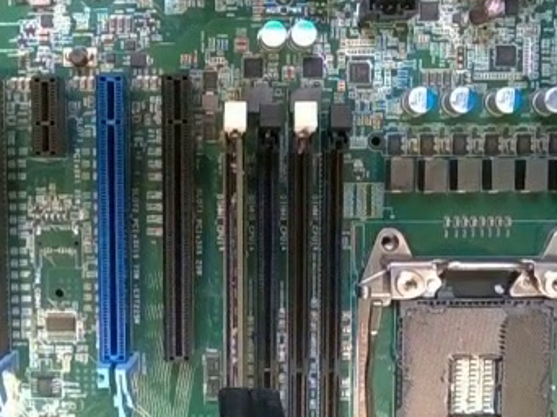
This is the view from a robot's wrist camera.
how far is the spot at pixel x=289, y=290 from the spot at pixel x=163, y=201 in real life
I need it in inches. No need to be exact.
2
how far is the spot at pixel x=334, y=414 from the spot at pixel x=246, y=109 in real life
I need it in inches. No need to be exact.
4
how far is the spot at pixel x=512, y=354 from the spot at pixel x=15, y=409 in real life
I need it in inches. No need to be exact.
6
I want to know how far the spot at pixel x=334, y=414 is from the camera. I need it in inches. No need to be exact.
8
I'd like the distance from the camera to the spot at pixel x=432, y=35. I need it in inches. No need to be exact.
8
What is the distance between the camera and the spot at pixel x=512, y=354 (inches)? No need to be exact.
9
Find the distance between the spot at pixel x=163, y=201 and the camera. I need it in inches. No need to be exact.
8
